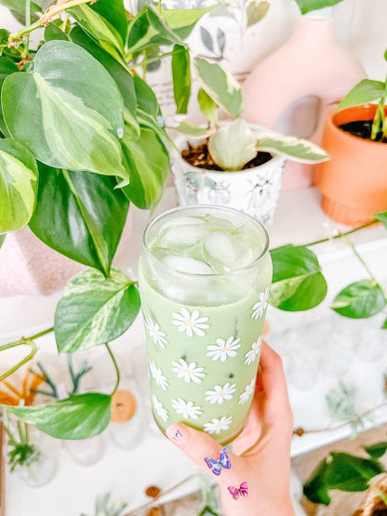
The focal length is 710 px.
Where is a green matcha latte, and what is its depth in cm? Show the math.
Position in the image: (204, 315)
Edge pixels: (202, 429), (206, 205)
Span in the image = √((206 − 202)² + (429 − 205)²) = 224 px
Real span ≈ 14.3 cm
Distance = focal length × real span / span in the image = 710 × 14.3 / 224 = 45.3 cm
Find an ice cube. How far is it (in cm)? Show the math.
Position in the image: (182, 235)
Edge pixels: (158, 241), (207, 231)
Span in the image = √((207 − 158)² + (241 − 231)²) = 50 px
Real span ≈ 3.3 cm
Distance = focal length × real span / span in the image = 710 × 3.3 / 50 = 46.9 cm
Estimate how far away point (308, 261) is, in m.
0.537
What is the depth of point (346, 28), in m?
0.688
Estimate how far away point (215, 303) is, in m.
0.434
